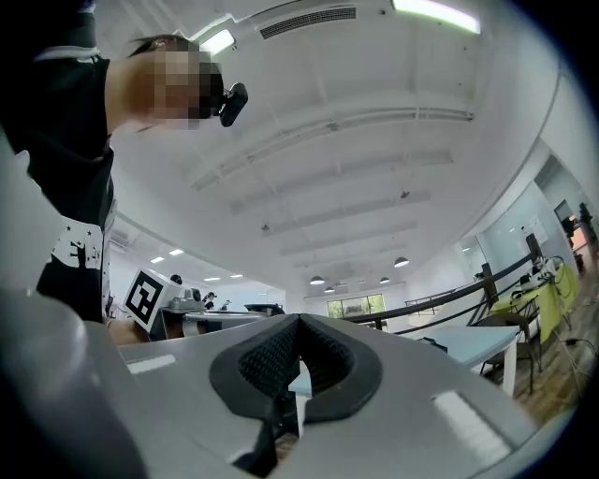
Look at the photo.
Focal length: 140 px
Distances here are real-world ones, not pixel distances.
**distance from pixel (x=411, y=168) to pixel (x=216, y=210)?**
4.61 metres

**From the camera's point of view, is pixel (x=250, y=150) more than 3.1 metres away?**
no

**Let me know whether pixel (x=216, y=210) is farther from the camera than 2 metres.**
yes

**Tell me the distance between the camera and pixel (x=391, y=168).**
2.56 metres

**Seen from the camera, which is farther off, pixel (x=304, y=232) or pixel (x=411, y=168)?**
pixel (x=304, y=232)

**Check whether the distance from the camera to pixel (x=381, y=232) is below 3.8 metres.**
no

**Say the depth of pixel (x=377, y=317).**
1.20 metres

